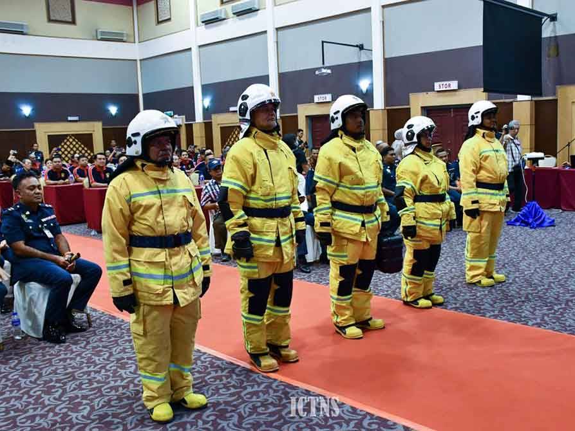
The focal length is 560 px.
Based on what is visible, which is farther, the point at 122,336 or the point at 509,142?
the point at 509,142

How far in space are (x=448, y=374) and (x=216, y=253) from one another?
15.0ft

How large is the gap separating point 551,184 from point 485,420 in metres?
8.53

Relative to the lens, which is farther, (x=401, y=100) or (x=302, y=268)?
(x=401, y=100)

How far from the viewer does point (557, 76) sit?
37.7ft

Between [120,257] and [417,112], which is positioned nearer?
[120,257]

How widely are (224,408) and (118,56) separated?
1912 centimetres

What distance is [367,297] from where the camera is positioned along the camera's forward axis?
4.45 metres

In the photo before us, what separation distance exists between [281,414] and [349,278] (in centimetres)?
137

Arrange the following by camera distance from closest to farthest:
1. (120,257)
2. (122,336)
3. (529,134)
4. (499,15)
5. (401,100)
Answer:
(120,257), (122,336), (499,15), (529,134), (401,100)

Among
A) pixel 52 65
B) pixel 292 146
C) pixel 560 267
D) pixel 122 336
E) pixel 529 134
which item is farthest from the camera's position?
pixel 52 65

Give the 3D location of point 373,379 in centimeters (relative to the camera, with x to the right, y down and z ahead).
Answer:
(55, 104, 355)

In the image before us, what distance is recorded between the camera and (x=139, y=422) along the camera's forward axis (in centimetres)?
315

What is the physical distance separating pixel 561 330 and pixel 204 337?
279 cm

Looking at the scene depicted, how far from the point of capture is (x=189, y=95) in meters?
19.2

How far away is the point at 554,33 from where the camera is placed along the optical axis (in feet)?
37.4

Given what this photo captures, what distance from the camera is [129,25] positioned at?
805 inches

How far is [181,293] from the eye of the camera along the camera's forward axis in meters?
3.06

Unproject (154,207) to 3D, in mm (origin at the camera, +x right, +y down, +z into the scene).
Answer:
(-712, -43, 3002)

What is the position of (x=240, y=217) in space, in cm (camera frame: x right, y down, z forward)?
(-30, 1, 354)

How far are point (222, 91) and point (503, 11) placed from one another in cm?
1016

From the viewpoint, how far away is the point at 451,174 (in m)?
9.90

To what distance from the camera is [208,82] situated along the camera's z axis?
18.5m
